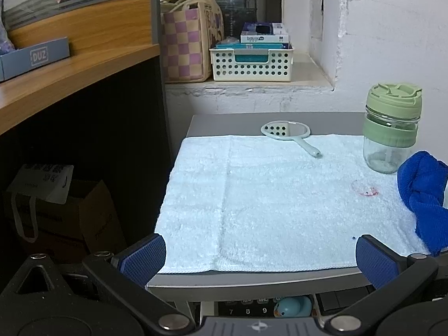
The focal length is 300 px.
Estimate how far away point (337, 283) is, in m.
0.263
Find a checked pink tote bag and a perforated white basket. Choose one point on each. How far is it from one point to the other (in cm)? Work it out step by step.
Checked pink tote bag: pixel (194, 26), depth: about 64.7 cm
Perforated white basket: pixel (231, 63), depth: about 69.3 cm
Offset across the image: about 12.5 cm
Depth offset = 69.3 - 64.7 = 4.6 cm
Total distance = sqrt(offset across the image^2 + depth offset^2) = sqrt(12.5^2 + 4.6^2) = 13.3 cm
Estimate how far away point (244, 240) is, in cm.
30.0
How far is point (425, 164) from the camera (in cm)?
32.4
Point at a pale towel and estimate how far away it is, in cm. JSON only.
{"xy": [247, 202], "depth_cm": 35.8}
